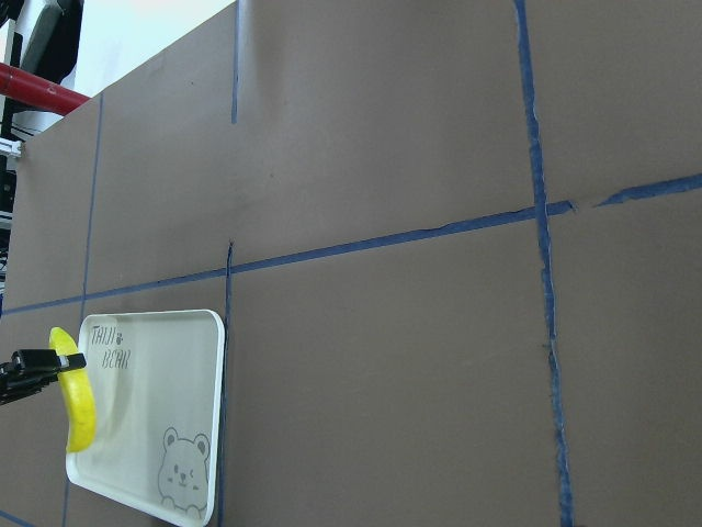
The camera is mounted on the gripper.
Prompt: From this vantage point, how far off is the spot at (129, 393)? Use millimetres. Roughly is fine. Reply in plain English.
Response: The z-distance from the camera to the spot at (129, 393) is 755 millimetres.

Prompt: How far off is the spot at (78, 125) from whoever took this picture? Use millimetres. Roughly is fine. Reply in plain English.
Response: From where the picture was taken, the spot at (78, 125) is about 1027 millimetres away.

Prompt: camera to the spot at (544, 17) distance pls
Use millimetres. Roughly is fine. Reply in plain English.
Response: The range from the camera to the spot at (544, 17) is 439 millimetres.

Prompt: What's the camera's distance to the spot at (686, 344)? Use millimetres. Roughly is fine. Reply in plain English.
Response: The spot at (686, 344) appears at a camera distance of 341 millimetres.

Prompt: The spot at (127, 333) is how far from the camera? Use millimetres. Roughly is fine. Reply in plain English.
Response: The scene depth at the spot at (127, 333) is 783 millimetres.

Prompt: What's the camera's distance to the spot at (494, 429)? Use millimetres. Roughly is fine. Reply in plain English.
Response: The camera sees the spot at (494, 429) at a depth of 413 millimetres.

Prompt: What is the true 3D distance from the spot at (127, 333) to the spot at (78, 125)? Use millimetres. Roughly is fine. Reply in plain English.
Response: The 3D distance between the spot at (127, 333) and the spot at (78, 125) comes to 502 millimetres.

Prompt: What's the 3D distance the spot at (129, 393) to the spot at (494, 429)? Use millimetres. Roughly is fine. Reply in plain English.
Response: In the real scene, the spot at (129, 393) and the spot at (494, 429) are separated by 565 millimetres, point to point.

